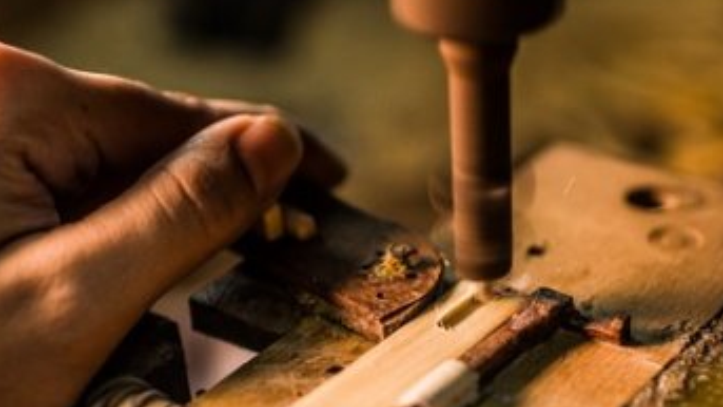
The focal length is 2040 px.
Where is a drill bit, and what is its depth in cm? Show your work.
Pixel: (481, 154)
Endpoints: (477, 43), (483, 281)
Size in the image = √((483 − 477)² + (281 − 43)²) = 238 px
Real size ≈ 6.4 cm
Depth = focal length × real size ÷ size in the image = 2040 × 6.4 ÷ 238 = 54.9 cm
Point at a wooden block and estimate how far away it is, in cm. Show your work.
Pixel: (348, 266)
Endpoints: (245, 239), (437, 292)
Size in the image = √((437 − 245)² + (292 − 239)²) = 199 px
Real size ≈ 5.4 cm
Depth = focal length × real size ÷ size in the image = 2040 × 5.4 ÷ 199 = 55.4 cm
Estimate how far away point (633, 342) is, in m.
0.527
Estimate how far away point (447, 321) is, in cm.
52.7
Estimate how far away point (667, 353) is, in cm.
52.1
